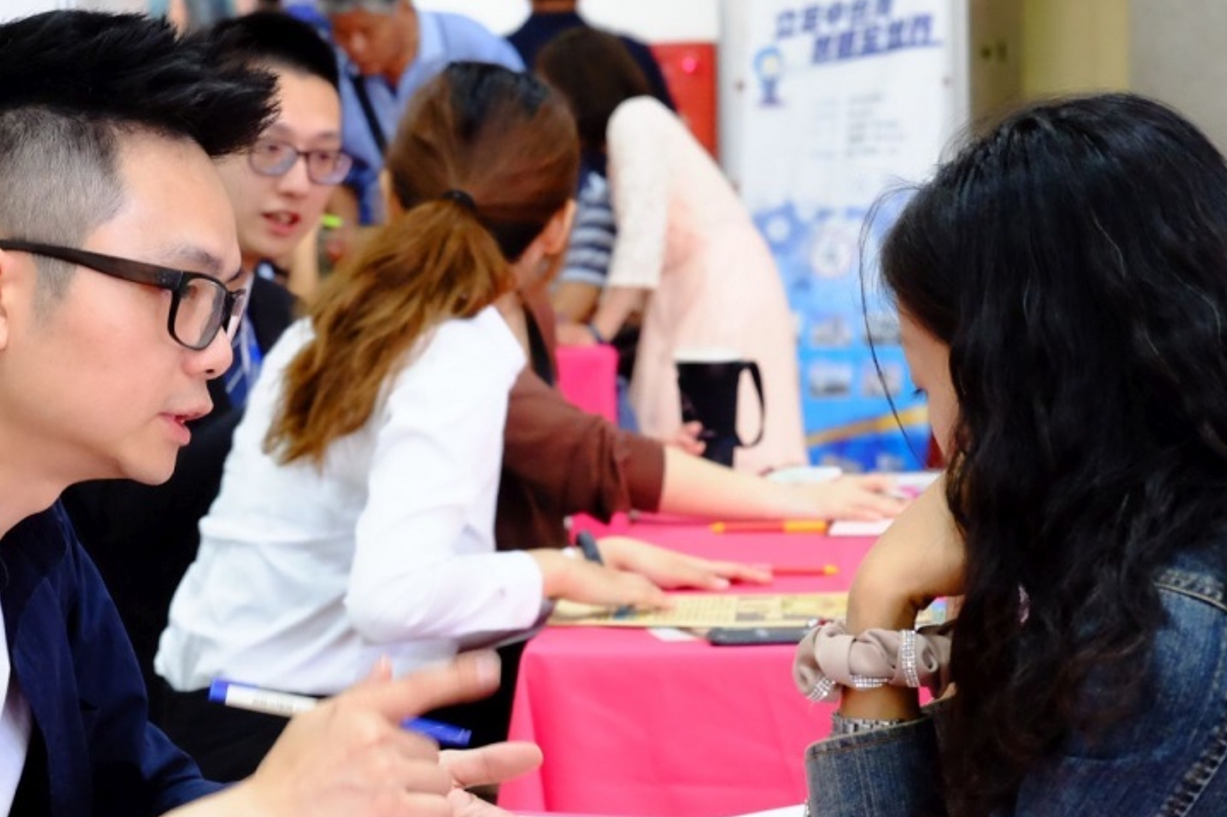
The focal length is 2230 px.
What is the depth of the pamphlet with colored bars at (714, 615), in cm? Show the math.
Opposite edges: (548, 619), (845, 608)
Physical size across the line of sight: about 35.4 cm
Size in the image = sqrt((845 - 548)^2 + (619 - 608)^2) = 297 px
Distance = focal length * physical size / size in the image = 2230 * 35.4 / 297 = 265.8 cm
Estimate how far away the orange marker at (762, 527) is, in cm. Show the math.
Opposite edges: (708, 527), (829, 527)
Physical size across the line of sight: about 17.6 cm
Size in the image = 829 - 708 = 121 px
Distance = focal length * physical size / size in the image = 2230 * 17.6 / 121 = 324.4 cm
